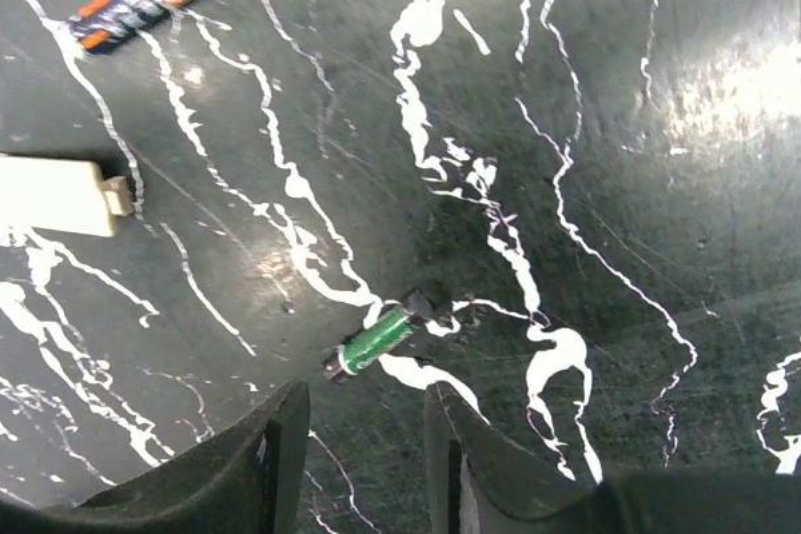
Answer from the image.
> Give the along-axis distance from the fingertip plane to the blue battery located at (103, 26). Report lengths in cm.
7.7
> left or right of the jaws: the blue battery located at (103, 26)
left
